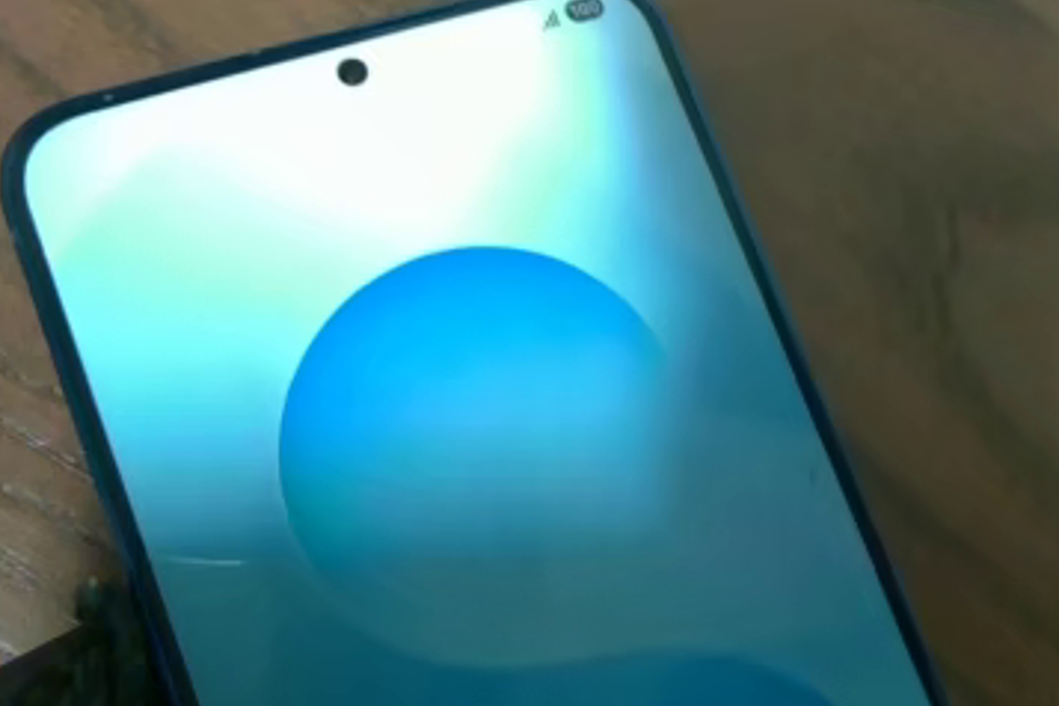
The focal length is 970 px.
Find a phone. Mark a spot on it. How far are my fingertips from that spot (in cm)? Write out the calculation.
Where the fingertips would meet: pixel (617, 686), depth ≈ 9.5 cm
Phone: pixel (535, 464), depth ≈ 10.8 cm
Forward = object depth − fingertip depth = 10.8 − 9.5 = 1.3 cm
Right of the fingertips ≈ -0.9 cm
Down from the fingertips ≈ -2.0 cm
Distance = √(forward² + right² + down²) = √(1.3² + (-0.9)² + (-2.0)²) = 2.5 cm
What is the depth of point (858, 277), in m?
0.130
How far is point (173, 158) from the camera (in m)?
0.106
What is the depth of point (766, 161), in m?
0.130
